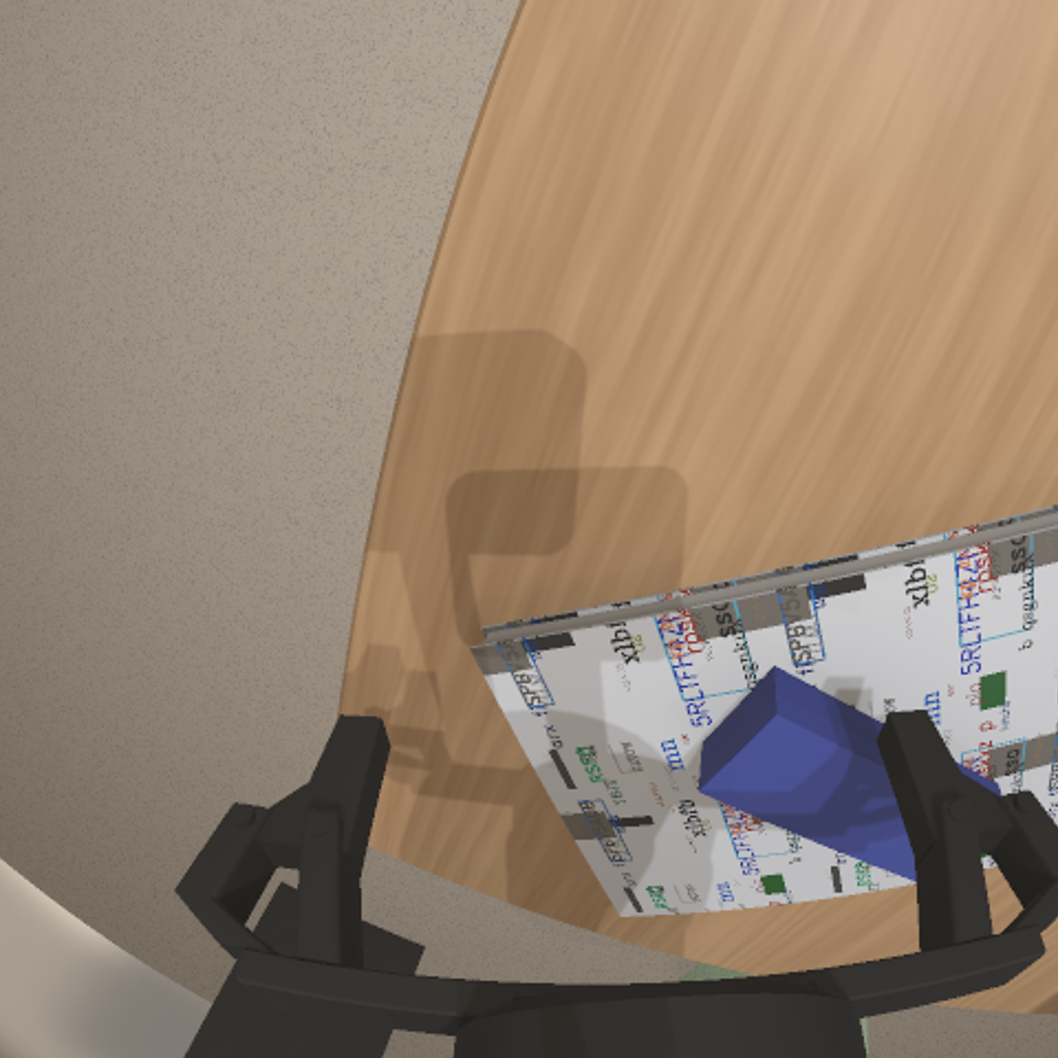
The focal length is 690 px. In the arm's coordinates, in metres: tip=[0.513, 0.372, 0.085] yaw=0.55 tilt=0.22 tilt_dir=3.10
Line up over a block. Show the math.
Block: pixel (812, 772)
Where the gripper would land: (658, 634)
Offset right in the image ≈ 0.041 m
Offset up in the image ≈ -0.024 m
Image right, in the arm's axes = (cos(yaw), sin(yaw)) = (cos(0.55), sin(0.55)) = (0.853, 0.523)
Image up, in the arm's axes = (-sin(yaw), cos(yaw)) = (-0.523, 0.853)
Move = offset right × image right + offset up × image up = 0.041 × (0.853, 0.523) + (-0.024) × (-0.523, 0.853) = (0.048, 0.001) m
New position = tip + move = (0.513, 0.372) + (0.048, 0.001) = (0.561, 0.373) m
Distance to move = √(0.048² + 0.001²) = 0.048 m
Already lined up (within 0.02 m)? 0.048 ≥ 0.02, so no
